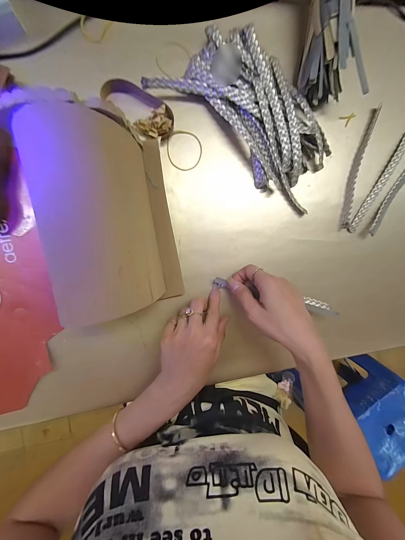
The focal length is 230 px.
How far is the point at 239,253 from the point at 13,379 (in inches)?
13.79

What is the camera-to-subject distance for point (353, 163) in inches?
13.64

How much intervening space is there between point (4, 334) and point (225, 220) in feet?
1.08

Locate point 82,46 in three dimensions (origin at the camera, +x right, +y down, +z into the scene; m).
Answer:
(-0.152, -0.282, 0.288)

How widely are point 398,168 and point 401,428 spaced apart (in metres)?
0.85

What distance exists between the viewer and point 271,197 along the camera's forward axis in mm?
340

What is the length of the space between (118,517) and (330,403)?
0.23 metres

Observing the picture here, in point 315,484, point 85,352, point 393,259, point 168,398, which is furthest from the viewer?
point 393,259

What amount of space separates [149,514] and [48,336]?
0.23 m

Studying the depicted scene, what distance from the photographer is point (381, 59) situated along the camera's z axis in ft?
1.14

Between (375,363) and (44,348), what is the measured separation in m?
0.97

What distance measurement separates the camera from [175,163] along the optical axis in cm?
31.1

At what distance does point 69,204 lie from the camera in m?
0.22

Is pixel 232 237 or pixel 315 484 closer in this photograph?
pixel 315 484

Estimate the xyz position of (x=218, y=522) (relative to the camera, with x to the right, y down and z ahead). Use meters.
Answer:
(0.012, 0.184, 0.166)

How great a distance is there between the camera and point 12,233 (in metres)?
0.29

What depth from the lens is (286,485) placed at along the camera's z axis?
7.13 inches

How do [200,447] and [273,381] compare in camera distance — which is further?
[273,381]

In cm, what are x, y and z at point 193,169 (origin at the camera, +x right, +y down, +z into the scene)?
(-1.2, -13.9, 31.6)

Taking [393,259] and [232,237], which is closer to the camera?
[232,237]

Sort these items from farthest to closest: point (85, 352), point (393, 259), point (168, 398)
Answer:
1. point (393, 259)
2. point (85, 352)
3. point (168, 398)

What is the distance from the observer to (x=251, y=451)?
0.675 feet

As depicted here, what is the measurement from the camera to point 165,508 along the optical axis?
173 mm
